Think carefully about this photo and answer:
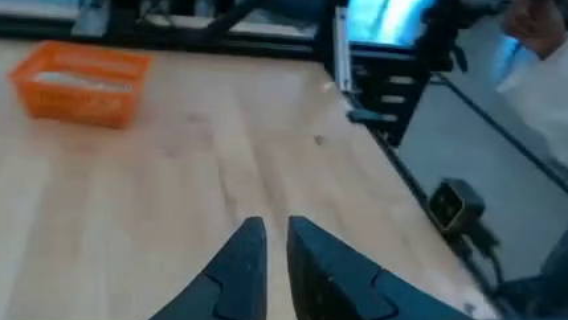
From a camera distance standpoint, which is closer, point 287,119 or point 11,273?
point 11,273

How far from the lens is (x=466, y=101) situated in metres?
2.83

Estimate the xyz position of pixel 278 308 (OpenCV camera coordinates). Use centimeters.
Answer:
(-0.6, 12.4, 35.9)

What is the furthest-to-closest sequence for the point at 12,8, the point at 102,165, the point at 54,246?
the point at 12,8
the point at 102,165
the point at 54,246

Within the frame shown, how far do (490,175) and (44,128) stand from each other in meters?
2.12

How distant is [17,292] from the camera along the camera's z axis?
1.027 feet

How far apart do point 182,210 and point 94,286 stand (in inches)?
4.59

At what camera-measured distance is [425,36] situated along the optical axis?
0.86 meters

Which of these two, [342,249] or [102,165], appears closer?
[342,249]

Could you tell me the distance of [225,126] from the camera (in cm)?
56.6

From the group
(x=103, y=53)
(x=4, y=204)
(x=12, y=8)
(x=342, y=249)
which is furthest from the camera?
(x=12, y=8)

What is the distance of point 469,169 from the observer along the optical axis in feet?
7.12

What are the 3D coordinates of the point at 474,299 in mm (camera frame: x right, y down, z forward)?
(172, 128, 414)

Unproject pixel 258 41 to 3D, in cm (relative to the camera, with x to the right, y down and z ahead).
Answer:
(-4.9, -22.1, 79.6)

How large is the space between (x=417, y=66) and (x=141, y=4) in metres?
0.53

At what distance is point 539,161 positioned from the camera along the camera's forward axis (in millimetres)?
2352

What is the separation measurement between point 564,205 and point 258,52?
1898 mm

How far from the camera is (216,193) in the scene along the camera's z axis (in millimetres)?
456

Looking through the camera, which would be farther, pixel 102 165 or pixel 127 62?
pixel 127 62

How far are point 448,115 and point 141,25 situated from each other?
2.24m

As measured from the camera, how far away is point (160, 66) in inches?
26.37

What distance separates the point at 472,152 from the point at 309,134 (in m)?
1.95

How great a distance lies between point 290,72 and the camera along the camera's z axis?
0.75 m
